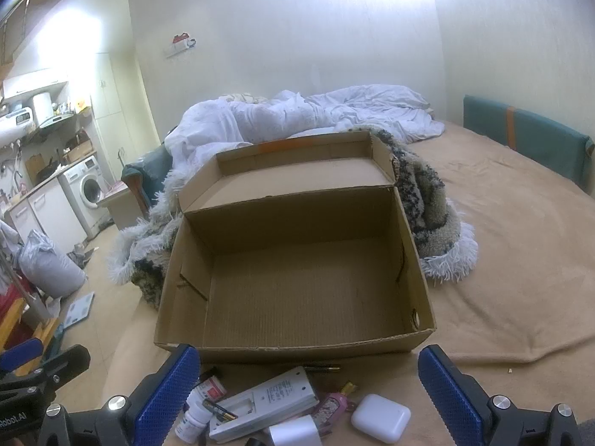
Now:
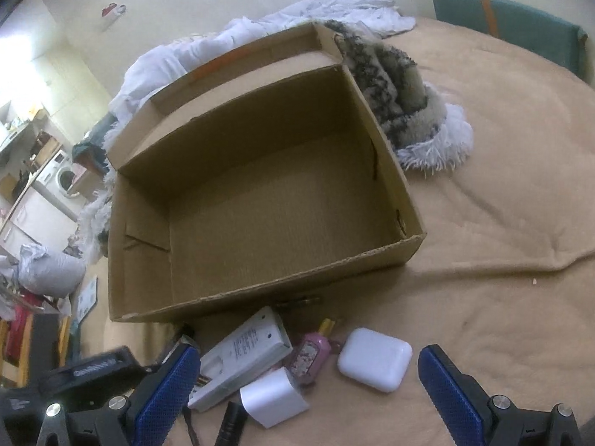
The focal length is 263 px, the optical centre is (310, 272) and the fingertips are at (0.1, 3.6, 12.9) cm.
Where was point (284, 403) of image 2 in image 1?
[304, 444]
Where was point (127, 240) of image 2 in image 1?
[180, 279]
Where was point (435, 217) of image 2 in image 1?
[439, 318]
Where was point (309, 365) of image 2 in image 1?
[328, 416]
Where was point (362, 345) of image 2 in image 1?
[373, 406]
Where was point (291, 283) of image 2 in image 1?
[320, 351]
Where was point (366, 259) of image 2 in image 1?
[386, 342]
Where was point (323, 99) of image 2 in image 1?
[370, 210]
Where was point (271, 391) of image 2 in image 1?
[299, 431]
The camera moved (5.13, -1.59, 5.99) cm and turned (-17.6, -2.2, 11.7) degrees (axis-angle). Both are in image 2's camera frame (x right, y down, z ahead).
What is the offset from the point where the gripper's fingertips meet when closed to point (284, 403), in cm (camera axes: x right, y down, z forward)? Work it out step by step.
Match in image 1: (304, 444)
Lens distortion: too large to triangulate
Depth ≈ 18.5 cm
Right of the camera ≈ -2.0 cm
Down from the camera ≈ 10.2 cm
Offset = (right, down, depth) - fingertips = (-2.0, 10.2, 18.5) - (0.1, 3.6, 12.9) = (-2.1, 6.6, 5.6) cm
Between the fingers? no
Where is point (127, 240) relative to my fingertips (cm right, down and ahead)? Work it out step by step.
Match in image 1: (180, 279)
Lens distortion: too large to triangulate
Depth ≈ 24.5 cm
Right of the camera ≈ -21.0 cm
Down from the camera ≈ -3.6 cm
Offset = (right, down, depth) - fingertips = (-21.0, -3.6, 24.5) - (0.1, 3.6, 12.9) = (-21.1, -7.2, 11.6) cm
Between the fingers? no
